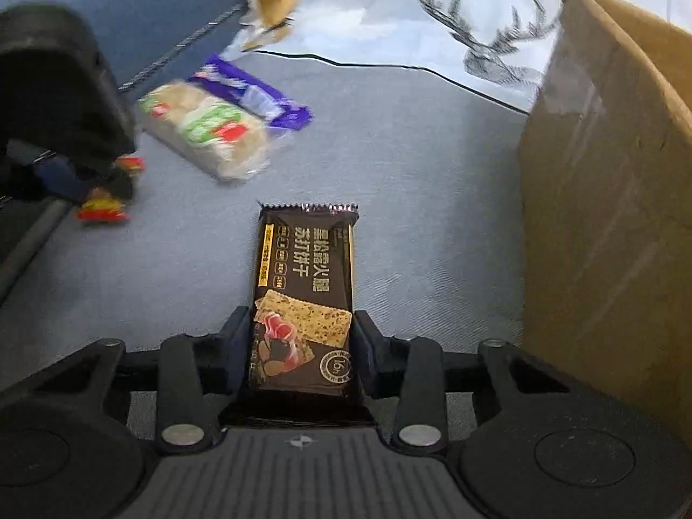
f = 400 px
Q: Horizontally speaking, is the dark brown cracker packet at 304,270 between the deer and the left edge of the image?
A: Yes
Q: If you convert top-origin pixel y to y-up coordinates using y' = height - y, which has the larger y', the deer or the dark brown cracker packet at 304,270?
A: The deer
Q: Under the rule 'ignore the deer unless it is the nearer of it and the dark brown cracker packet at 304,270 to the lens', is the deer ignored?
A: Yes
Q: If you stood in front of the camera looking at it, would the deer be on your left?
A: Yes
Q: If the cardboard box at 628,150 were nudged toward the picture's centre line, which way would it travel, right or left?
A: Left
